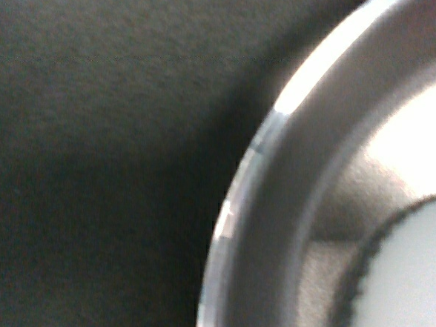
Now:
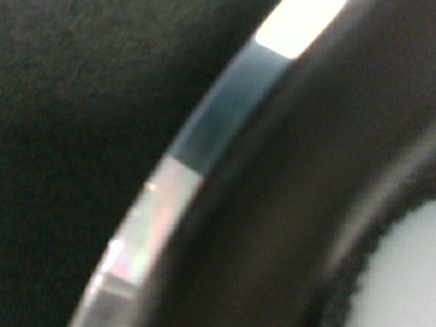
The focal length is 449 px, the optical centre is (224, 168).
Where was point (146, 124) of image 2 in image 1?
[245, 87]
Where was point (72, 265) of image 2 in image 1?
[204, 162]
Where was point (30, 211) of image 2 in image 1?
[183, 133]
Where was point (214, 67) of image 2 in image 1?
[282, 58]
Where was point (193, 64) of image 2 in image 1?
[270, 56]
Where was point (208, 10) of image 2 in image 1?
[279, 27]
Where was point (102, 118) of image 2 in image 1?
[221, 84]
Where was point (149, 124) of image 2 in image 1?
[246, 88]
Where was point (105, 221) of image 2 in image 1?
[222, 139]
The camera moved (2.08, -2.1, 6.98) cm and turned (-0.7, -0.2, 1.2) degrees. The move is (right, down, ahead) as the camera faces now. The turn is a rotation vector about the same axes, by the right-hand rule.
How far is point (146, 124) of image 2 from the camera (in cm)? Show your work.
Match in image 1: (245, 87)
Lens distortion: small
With the camera's turn undone = (245, 87) rotated by (0.7, 0.2, -1.2) degrees = (245, 81)
Parallax in x = 245 - 146 = 99 px
Pixels from centre = 245 - 224 = 21 px
Depth = (focal length * move right - pixels from centre * move ahead) / parallax = (449 * 2.08 - 21 * 6.98) / 99 = (933.92 - 146.58) / 99 = 787.34 / 99 = 8.0 cm
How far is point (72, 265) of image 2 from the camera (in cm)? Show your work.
Match in image 1: (204, 162)
Lens distortion: small
With the camera's turn undone = (204, 162) rotated by (0.7, 0.2, -1.2) degrees = (205, 157)
Parallax in x = 205 - 72 = 133 px
Pixels from centre = 205 - 224 = -19 px
Depth = (focal length * move right - pixels from centre * move ahead) / parallax = (449 * 2.08 - (-19) * 6.98) / 133 = (933.92 - (-132.62)) / 133 = 1066.54 / 133 = 8.0 cm
